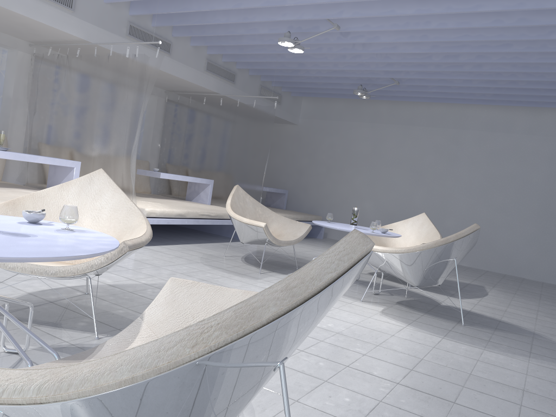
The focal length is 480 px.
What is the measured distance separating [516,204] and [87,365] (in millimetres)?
7636

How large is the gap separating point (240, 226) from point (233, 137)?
2.63 meters

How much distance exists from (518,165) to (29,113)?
671 cm

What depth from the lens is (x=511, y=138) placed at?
288 inches

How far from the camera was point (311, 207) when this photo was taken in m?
8.95

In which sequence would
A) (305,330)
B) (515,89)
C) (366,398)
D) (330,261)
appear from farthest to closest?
(515,89) → (366,398) → (305,330) → (330,261)

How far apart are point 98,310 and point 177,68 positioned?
428 centimetres

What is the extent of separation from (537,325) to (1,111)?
5898 mm

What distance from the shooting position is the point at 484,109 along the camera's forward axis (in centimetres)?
753

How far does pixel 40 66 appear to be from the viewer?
5309 millimetres

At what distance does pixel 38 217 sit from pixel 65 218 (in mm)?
133

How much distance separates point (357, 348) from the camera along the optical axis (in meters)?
2.64

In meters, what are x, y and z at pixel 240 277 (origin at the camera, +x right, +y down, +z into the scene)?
(-0.32, 0.58, 4.08)

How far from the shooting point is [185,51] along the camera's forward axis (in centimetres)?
625

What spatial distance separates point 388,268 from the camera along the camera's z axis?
3702 millimetres

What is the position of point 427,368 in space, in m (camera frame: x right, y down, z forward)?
(0.77, 0.83, 2.48)

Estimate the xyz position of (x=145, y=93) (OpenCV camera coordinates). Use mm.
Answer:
(-1240, -1082, 4515)

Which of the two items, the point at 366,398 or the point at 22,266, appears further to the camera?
the point at 22,266

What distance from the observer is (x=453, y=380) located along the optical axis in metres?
2.37

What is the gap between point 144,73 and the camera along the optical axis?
461 cm

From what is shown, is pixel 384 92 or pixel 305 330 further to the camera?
pixel 384 92

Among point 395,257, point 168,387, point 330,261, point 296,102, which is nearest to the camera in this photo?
point 168,387
